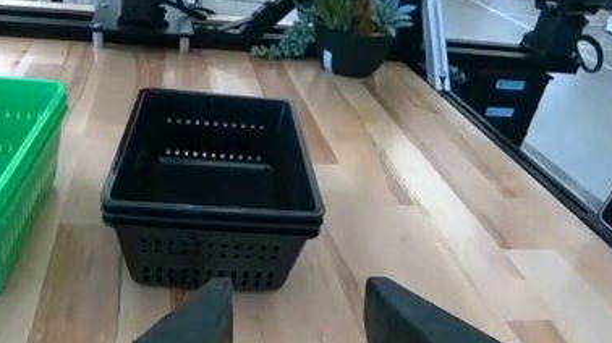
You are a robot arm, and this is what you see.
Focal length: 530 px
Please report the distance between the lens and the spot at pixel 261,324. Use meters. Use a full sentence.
From the lens, the spot at pixel 261,324 is about 0.283m away.
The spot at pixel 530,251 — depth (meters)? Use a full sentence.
The z-distance from the camera to the spot at pixel 530,251 is 0.394m.
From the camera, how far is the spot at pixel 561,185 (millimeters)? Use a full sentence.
Relative to the camera, the spot at pixel 561,185 sits at a depth of 503mm.
